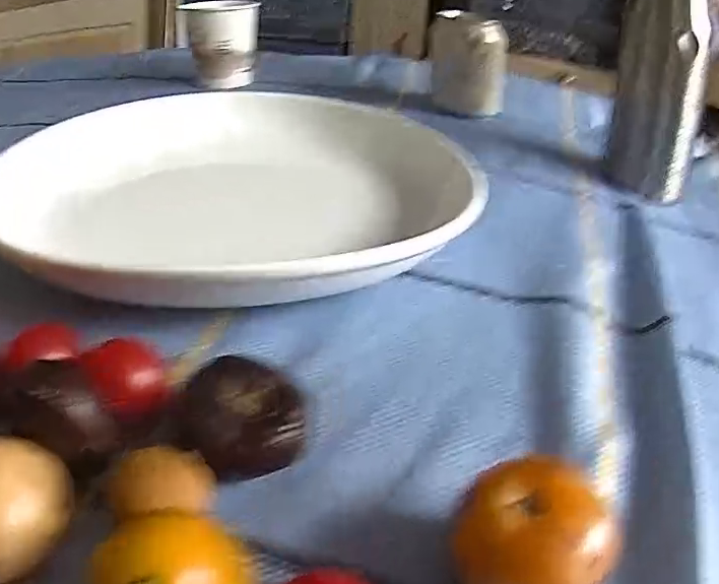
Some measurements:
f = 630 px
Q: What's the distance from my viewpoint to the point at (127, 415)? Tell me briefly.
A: 17.9 cm from the camera.
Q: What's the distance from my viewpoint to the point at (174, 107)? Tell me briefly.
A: 40.3 cm from the camera.
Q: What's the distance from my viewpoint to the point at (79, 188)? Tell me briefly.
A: 33.7 cm from the camera.
